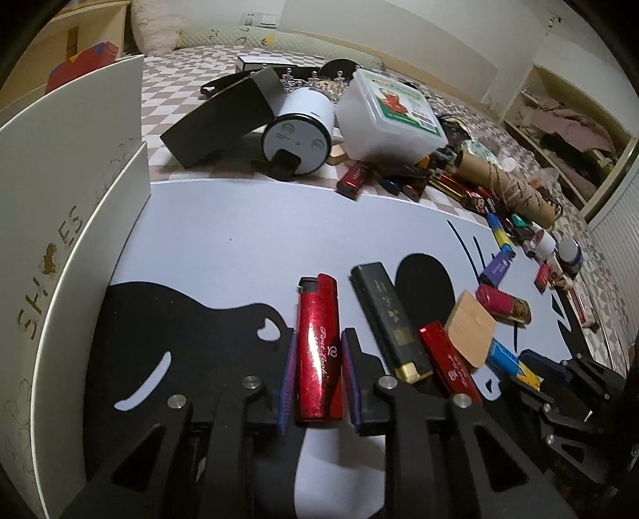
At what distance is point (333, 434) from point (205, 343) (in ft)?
0.258

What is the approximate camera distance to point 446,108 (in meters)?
0.698

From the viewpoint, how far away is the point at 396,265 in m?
0.176

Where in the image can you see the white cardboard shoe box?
(72,192)

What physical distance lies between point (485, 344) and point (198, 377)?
0.186m

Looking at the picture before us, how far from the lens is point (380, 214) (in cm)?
20.6

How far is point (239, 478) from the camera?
4.0cm

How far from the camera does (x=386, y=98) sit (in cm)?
18.9

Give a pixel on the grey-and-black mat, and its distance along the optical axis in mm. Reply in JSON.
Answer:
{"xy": [248, 240], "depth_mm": 158}

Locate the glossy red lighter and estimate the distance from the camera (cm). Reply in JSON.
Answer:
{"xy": [318, 351], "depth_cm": 11.4}

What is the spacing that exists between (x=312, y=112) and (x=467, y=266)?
198 millimetres

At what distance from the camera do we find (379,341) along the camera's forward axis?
137 millimetres

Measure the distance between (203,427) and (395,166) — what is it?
27.5cm

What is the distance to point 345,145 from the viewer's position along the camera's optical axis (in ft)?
0.790

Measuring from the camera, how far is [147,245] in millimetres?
138

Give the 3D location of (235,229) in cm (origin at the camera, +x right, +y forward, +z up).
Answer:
(-5.6, 16.1, 3.1)

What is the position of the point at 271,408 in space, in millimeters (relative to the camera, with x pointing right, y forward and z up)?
(-15, 71, -44)

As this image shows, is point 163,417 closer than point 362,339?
Yes

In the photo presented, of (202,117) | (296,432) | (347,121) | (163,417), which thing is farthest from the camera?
(347,121)

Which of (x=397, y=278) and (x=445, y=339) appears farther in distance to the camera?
(x=397, y=278)
